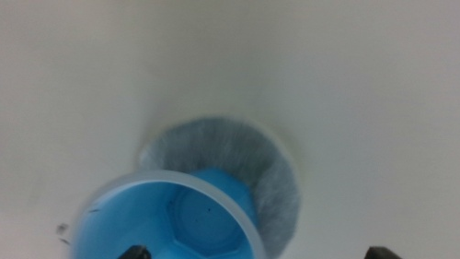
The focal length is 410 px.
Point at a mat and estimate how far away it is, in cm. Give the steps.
Pixel: (264, 175)
Endpoints: (170, 128), (296, 221)
Size in the image = √((296 - 170)² + (221 - 128)²) = 157 px
Real size ≈ 7.8 cm
Distance from the camera = focal length · real size / size in the image = 410 · 7.8 / 157 = 20.4 cm
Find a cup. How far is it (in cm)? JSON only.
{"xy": [170, 241], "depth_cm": 21.7}
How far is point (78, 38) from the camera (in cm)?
20.5
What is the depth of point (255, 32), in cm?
19.4
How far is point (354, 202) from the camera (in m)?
0.204
